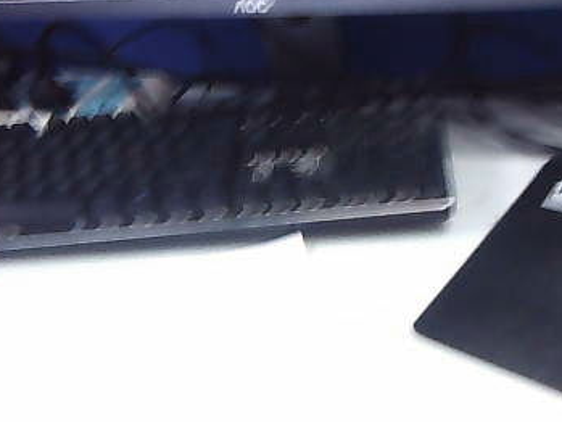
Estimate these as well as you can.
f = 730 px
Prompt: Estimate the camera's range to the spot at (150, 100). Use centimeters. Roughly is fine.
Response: 64

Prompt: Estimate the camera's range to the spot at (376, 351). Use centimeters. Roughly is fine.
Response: 40

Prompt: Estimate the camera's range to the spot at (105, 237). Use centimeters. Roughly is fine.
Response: 50

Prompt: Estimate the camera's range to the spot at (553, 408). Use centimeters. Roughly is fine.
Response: 35

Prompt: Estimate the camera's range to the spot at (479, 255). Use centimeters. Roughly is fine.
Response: 45

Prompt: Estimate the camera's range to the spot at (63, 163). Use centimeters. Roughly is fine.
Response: 54

